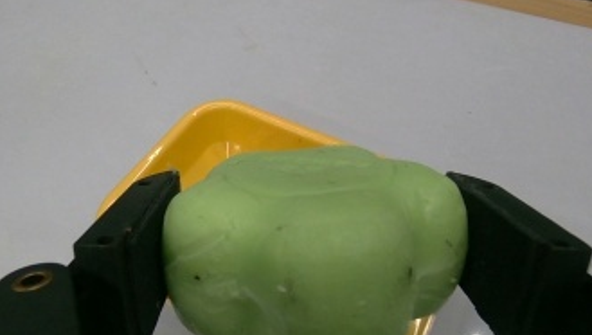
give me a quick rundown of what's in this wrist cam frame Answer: Two dark gripper jaws are holding a lumpy, smooth green object close to the camera. Behind and below it is a shiny yellow container on a pale grey surface, and a strip of something tan or wood-coloured shows in the top right corner.
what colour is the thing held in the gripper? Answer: It's light green.
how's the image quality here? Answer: It's a bit soft and grainy, but the main objects are still easy to make out.
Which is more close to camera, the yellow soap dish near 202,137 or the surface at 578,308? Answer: The surface at 578,308.
